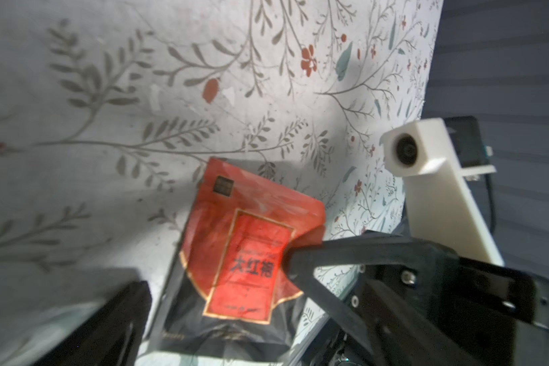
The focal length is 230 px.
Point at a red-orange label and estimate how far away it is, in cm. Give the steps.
Position in the image: (240, 298)
Endpoints: (236, 318), (266, 218)
Size in pixels = sqrt((266 - 236)**2 + (318 - 218)**2) = 104 px
Actual size ~ 5.5 cm
Distance = focal length * actual size / size in pixels = 230 * 5.5 / 104 = 12.2 cm
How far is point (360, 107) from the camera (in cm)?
22.0
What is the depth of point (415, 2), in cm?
27.1
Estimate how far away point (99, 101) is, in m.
0.075
